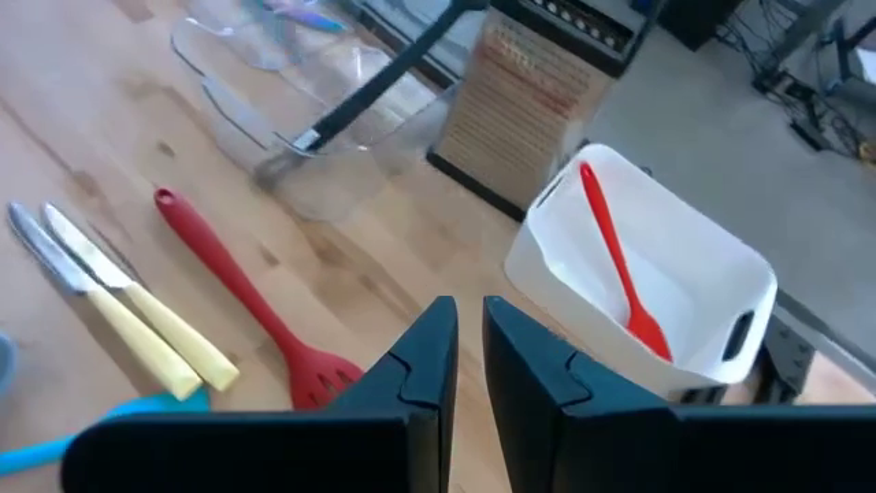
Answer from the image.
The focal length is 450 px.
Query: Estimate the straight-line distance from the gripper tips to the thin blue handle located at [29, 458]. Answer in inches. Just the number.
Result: 12.5
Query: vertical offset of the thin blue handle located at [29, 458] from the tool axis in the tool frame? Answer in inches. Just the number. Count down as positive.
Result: 6.2
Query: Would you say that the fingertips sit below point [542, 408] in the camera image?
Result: no
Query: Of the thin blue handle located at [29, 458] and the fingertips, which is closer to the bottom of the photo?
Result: the thin blue handle located at [29, 458]
